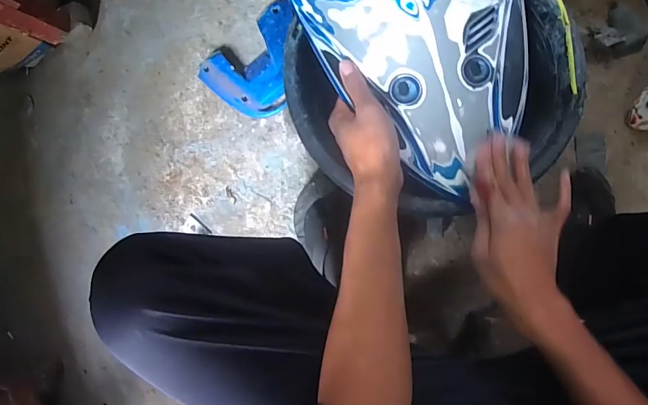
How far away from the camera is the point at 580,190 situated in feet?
2.10

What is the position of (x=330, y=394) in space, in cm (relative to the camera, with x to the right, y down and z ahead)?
(-0.1, 16.4, 34.1)

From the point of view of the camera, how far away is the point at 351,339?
350 mm

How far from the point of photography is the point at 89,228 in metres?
0.83

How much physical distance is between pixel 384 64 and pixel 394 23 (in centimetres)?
4.2

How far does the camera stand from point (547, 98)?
0.44 metres

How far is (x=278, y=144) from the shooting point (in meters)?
0.74

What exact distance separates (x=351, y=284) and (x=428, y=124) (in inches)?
6.73

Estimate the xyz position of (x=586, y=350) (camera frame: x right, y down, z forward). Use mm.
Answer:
(216, 130, 298)

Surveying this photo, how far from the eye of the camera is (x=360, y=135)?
399mm

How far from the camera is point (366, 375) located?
0.33 meters

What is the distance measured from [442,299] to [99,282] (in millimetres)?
546

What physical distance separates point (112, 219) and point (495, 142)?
0.76 m

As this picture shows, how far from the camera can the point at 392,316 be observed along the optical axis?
360 millimetres

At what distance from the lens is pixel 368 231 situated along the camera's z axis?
0.38 m

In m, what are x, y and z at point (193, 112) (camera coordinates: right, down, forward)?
(-0.253, -0.164, 0.771)
